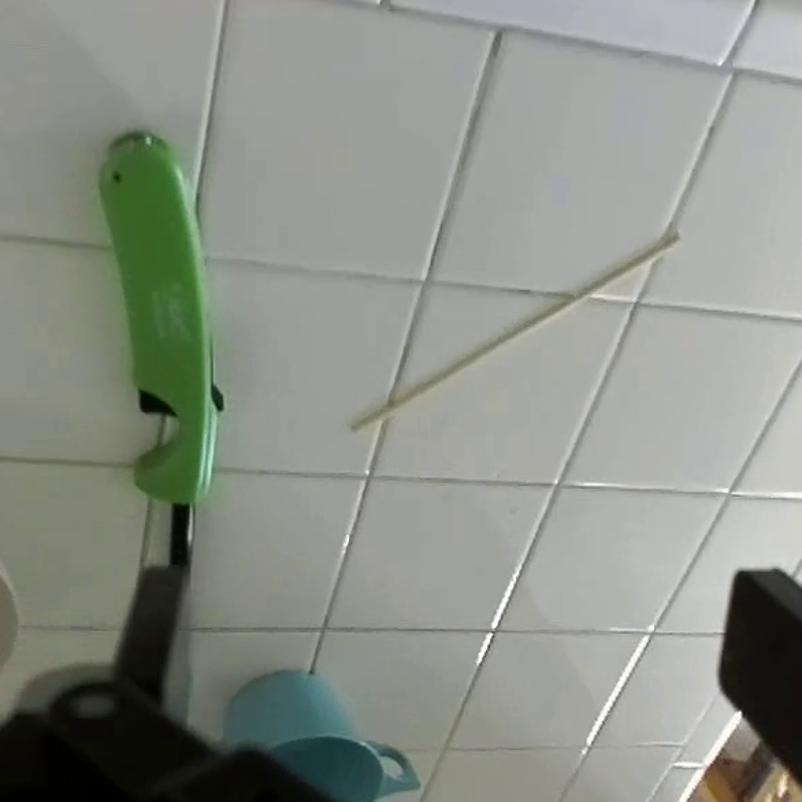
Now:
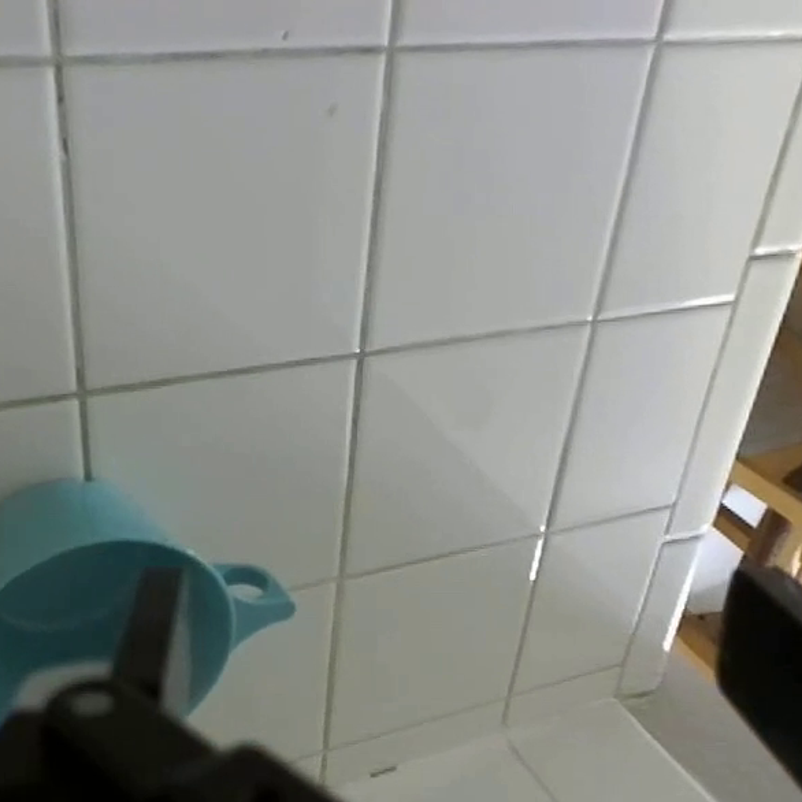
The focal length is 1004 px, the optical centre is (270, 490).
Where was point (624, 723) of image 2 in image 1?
out of view
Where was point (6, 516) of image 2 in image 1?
[263, 690]
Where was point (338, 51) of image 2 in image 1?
[527, 484]
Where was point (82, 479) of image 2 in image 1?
[307, 673]
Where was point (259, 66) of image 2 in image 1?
[479, 487]
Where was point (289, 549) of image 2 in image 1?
[417, 727]
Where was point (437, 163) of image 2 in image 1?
[570, 542]
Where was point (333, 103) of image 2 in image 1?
[516, 507]
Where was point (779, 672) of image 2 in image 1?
on the gripper
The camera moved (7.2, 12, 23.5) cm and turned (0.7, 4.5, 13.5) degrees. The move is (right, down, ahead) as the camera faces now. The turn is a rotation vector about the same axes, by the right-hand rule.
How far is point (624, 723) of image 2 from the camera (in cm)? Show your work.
Match in image 1: out of view, so can't triangulate
Depth by eye ~ 57.1 cm
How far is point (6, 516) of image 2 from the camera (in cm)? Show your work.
Match in image 1: (263, 690)
Lens distortion: small
With the camera's turn undone = (263, 690) rotated by (-0.7, -4.5, -13.5) degrees = (233, 708)
Parallax in x = 233 - 6 = 227 px
Pixels from centre = 233 - 270 = -37 px
Depth = (focal length * move right - pixels from centre * move ahead) / parallax = (1004 * 7.2 - (-37) * 23.5) / 227 = (7228.8 - (-869.5)) / 227 = 8098.3 / 227 = 35.7 cm
